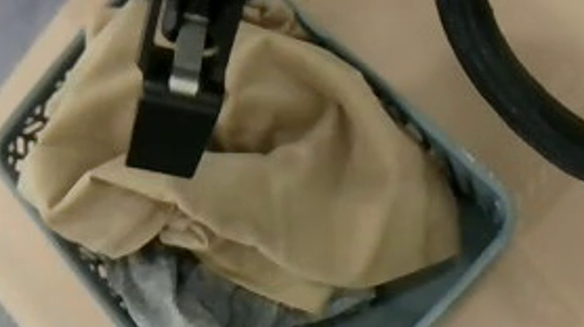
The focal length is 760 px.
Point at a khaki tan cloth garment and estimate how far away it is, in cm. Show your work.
Pixel: (316, 200)
Opposite edges: (222, 273), (288, 34)
Span in the image = sqrt((288 - 222)**2 + (273 - 34)**2) = 248 px
Real span ~ 14.4 cm
Depth = focal length * real span / span in the image = 760 * 14.4 / 248 = 44.1 cm
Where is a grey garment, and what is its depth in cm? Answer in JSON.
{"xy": [202, 321], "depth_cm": 45.2}
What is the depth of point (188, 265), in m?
0.468
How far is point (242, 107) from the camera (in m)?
0.424
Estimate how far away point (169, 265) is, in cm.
45.9
